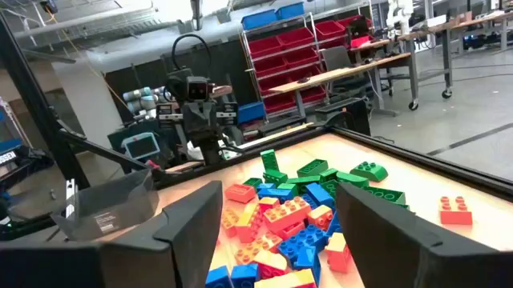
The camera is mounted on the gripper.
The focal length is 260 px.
Prompt: If detections are sorted by top-left-origin y in descending order, which comes first, the orange block @ x=321, y=214 or the green block @ x=369, y=170?
Response: The orange block.

Prompt: To guide a person at the camera from the orange block @ x=321, y=214 to the blue block @ x=244, y=273, do I say go left or right?
Response: Left.

Prompt: Coming at the green block @ x=369, y=170 from the side opposite the gripper: is that from the left or right in the image?
Response: Right.

Prompt: To shift a zoomed-in viewing window from the orange block @ x=321, y=214 over to the blue block @ x=244, y=273, would the window move right or left?
Response: Left.

Prompt: A rope from the camera is just long enough to reach the green block @ x=369, y=170. Would it reach the blue block @ x=244, y=273 too?
Response: Yes.

